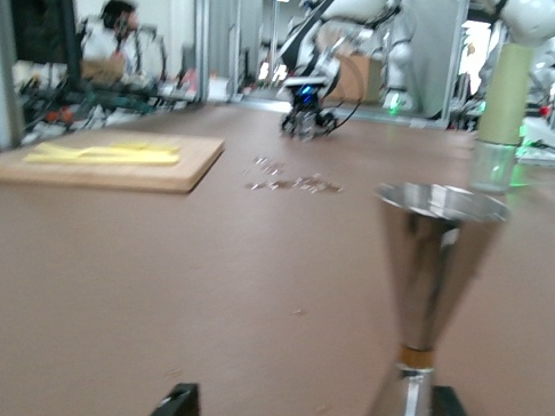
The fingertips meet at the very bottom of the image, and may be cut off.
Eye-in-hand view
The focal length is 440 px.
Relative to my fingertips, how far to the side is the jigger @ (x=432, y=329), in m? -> Close to 0.047 m to the right.
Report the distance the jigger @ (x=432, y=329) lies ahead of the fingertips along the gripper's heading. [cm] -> That'd be 2.4 cm.
